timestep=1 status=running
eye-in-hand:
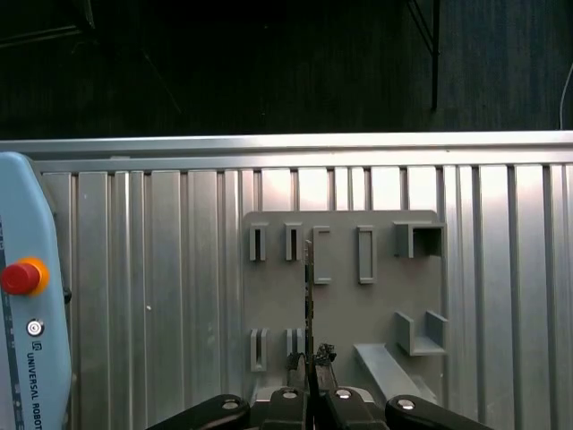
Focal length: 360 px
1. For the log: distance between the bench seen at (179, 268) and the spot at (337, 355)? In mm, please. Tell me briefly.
Best guess: 192 mm.
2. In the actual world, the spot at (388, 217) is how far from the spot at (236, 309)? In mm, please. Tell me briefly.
About 188 mm.
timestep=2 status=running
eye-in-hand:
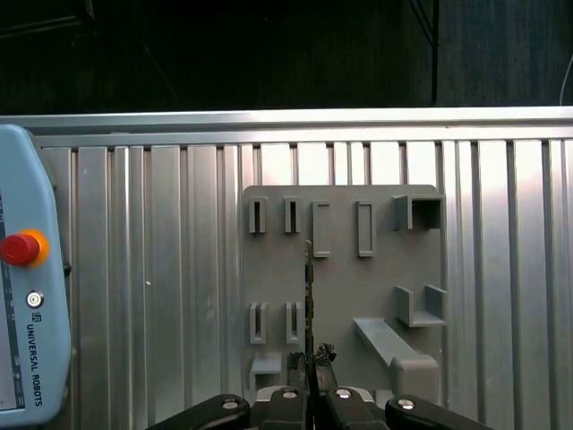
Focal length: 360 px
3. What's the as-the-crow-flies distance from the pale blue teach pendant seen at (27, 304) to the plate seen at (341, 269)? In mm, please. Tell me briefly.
About 311 mm apart.
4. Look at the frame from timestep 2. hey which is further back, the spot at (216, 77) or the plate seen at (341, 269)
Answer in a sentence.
The spot at (216, 77) is further away.
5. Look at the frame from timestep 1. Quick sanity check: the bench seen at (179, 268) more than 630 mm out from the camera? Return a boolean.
false
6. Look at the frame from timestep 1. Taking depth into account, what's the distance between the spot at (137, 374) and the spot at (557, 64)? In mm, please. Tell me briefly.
Looks like 1565 mm.
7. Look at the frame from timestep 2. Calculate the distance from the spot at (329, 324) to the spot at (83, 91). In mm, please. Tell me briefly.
1226 mm or so.
